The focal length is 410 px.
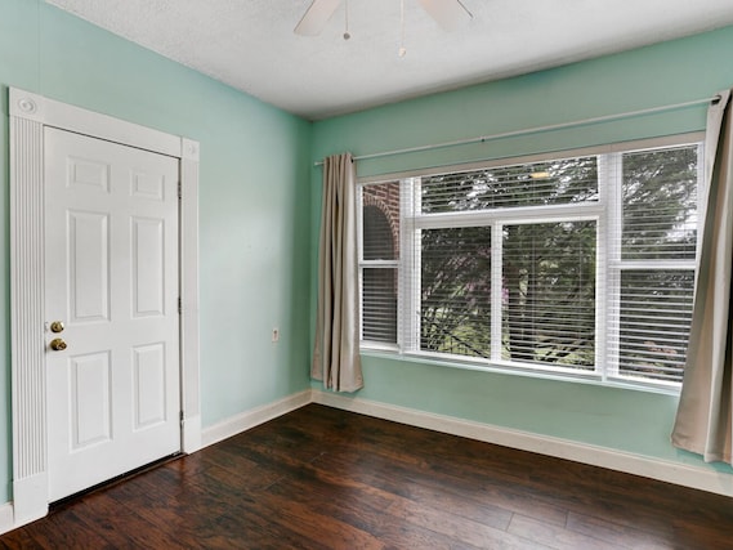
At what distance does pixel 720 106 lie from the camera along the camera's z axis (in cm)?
233

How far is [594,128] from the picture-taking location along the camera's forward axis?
8.94ft

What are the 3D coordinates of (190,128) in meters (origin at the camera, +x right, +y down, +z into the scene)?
(-1.24, -1.03, 2.81)

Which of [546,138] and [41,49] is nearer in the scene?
[41,49]

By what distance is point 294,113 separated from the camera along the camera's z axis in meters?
3.69

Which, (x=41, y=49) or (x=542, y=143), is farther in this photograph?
(x=542, y=143)

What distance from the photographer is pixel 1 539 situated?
6.17ft

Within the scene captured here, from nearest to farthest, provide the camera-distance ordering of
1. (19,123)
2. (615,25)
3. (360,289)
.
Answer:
1. (19,123)
2. (615,25)
3. (360,289)

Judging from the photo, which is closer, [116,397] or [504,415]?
[116,397]

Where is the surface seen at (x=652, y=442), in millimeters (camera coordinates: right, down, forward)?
(1768, 1037, 2572)

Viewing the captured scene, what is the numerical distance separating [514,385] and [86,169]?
310cm

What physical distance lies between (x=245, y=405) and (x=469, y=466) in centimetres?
177

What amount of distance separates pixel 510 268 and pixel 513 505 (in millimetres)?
1550

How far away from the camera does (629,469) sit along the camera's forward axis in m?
2.63

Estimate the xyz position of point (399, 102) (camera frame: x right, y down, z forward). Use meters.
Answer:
(0.28, -1.46, 3.45)

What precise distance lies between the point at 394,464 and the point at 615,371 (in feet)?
5.16

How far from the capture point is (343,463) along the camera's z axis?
2.73 meters

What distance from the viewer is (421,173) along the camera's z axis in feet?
11.0

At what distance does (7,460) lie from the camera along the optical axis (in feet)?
6.41

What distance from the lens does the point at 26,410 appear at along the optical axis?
6.57 ft

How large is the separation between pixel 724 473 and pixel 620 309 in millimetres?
1043

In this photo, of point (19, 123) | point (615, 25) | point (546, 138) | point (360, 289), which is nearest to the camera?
point (19, 123)

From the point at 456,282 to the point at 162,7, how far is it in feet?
8.52
